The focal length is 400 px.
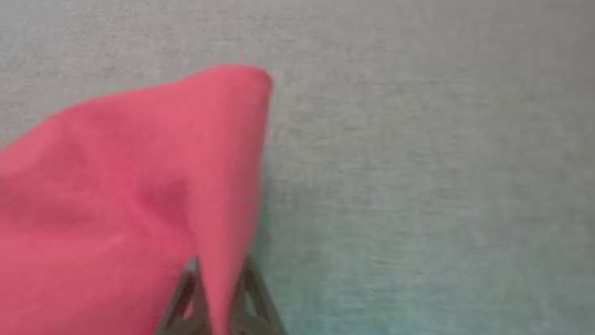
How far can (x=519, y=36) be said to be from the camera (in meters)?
0.193

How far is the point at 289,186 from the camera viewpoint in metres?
0.138

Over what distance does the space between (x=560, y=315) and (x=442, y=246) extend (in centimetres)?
3.4

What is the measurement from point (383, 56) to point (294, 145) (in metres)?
0.060

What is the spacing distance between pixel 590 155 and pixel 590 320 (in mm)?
59

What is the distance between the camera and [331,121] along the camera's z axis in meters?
0.158

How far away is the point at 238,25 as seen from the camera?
0.659 ft

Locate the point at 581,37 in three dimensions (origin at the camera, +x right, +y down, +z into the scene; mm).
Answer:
(113, -51, 193)

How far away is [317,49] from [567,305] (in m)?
0.129

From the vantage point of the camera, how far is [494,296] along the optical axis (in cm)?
11.8

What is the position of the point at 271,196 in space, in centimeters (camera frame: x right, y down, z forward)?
(-0.9, 1.0, 13.5)

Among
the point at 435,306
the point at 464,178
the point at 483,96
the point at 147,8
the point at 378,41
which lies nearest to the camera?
the point at 435,306

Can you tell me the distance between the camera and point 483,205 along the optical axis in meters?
0.136

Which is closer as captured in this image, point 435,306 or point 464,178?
point 435,306

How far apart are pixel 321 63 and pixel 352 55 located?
0.045ft

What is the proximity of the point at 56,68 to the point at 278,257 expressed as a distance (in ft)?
0.481

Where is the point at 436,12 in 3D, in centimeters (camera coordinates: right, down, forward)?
(5.9, -6.7, 20.5)

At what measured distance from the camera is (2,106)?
166 mm

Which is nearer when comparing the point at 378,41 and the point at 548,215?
the point at 548,215

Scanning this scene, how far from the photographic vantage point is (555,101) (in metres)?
0.167

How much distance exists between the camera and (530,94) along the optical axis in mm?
169

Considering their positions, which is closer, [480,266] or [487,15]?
[480,266]

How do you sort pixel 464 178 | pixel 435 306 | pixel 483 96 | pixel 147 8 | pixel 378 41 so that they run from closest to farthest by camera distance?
pixel 435 306
pixel 464 178
pixel 483 96
pixel 378 41
pixel 147 8
